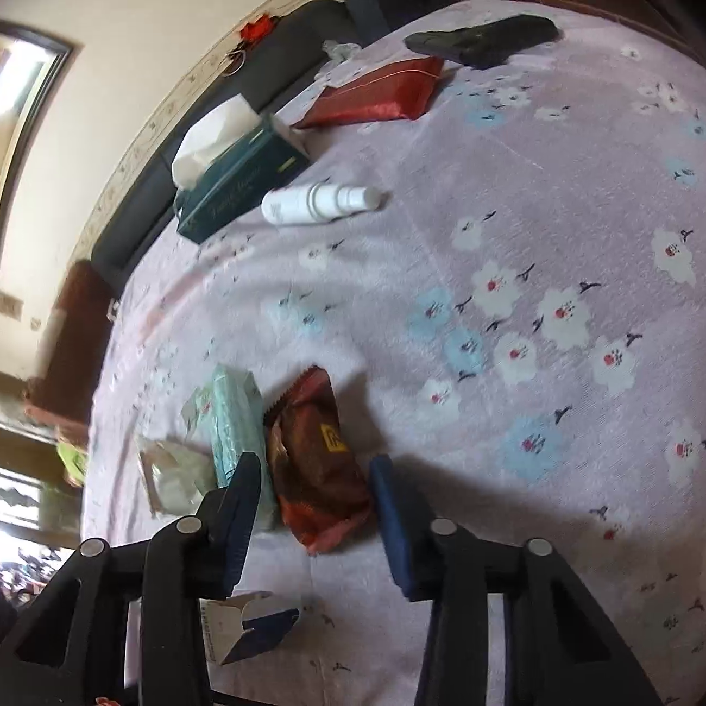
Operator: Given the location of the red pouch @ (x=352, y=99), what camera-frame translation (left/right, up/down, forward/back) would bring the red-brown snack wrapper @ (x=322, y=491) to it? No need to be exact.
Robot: right by 3 cm, then up by 30 cm, then forward by 11 cm
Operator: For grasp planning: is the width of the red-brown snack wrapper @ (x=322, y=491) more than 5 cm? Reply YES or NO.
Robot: NO
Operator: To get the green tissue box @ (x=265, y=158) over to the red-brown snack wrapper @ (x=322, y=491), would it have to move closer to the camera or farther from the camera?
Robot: closer
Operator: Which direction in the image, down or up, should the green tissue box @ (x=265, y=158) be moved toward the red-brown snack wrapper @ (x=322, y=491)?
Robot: down
